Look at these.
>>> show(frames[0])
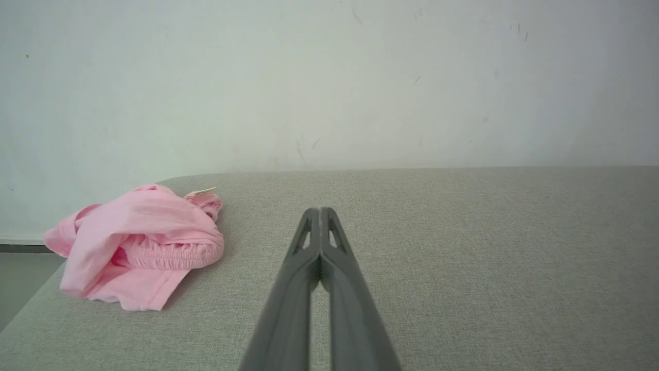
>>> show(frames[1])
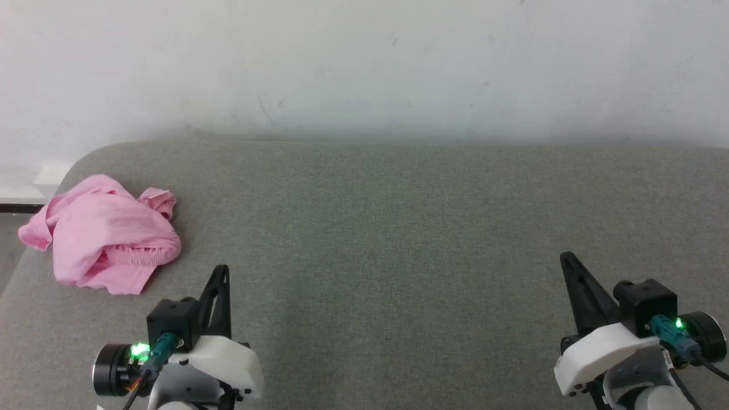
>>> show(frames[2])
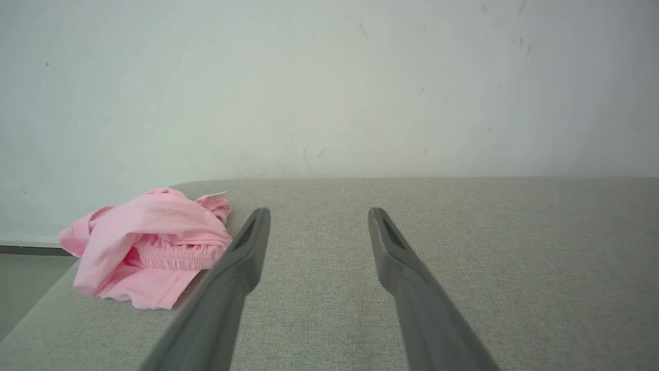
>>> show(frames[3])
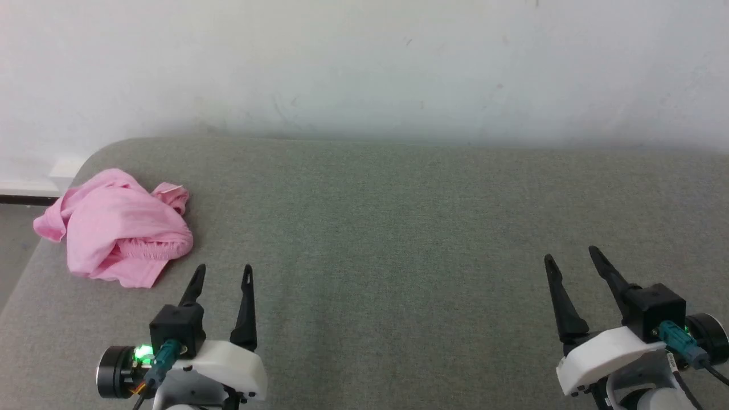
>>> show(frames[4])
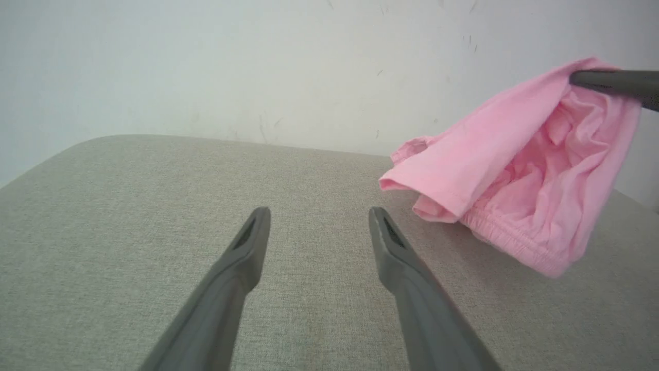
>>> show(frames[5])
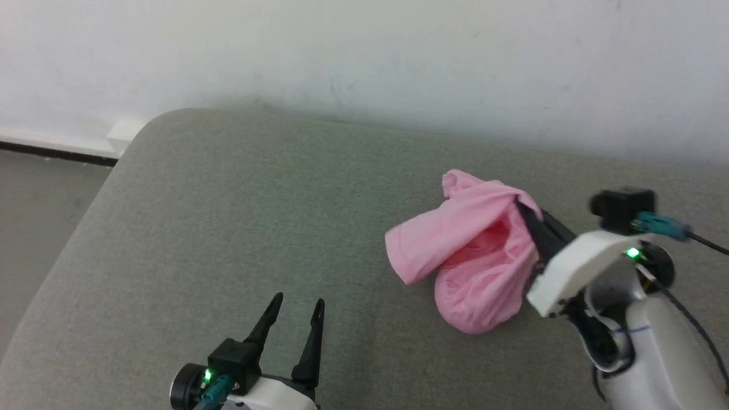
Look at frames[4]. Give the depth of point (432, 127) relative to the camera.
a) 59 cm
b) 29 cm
a
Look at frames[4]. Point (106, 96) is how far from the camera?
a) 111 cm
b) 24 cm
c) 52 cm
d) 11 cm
c
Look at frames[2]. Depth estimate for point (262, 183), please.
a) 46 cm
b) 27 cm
a
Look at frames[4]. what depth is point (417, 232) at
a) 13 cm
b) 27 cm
b
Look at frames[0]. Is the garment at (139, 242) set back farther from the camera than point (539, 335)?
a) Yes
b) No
a
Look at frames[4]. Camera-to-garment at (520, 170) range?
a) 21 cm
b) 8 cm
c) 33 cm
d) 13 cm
a
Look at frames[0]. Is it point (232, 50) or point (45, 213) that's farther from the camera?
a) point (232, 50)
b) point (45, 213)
b
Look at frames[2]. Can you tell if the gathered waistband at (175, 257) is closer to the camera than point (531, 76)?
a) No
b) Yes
b
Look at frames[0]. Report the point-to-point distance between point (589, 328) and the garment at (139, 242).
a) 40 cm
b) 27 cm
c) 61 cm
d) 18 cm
a
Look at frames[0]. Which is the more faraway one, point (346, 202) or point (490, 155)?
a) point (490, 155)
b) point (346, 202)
a
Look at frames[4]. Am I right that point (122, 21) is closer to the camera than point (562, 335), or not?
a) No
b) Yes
a
